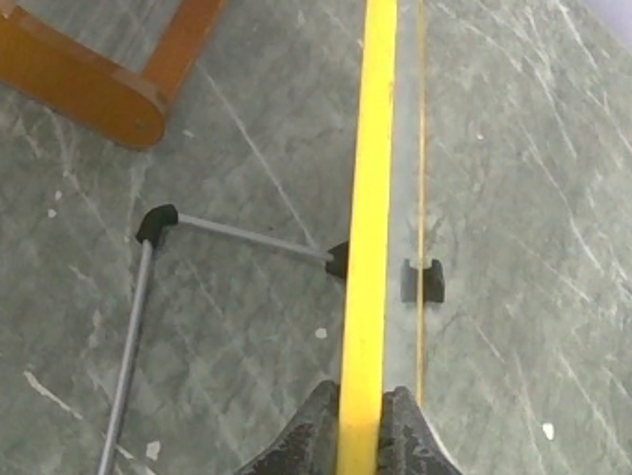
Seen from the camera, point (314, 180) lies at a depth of 18.8 in.
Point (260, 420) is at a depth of 15.3 in.
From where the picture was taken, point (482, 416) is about 17.8 in away.
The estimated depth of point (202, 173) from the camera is 17.4 in.
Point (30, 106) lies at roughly 16.3 in from the camera.
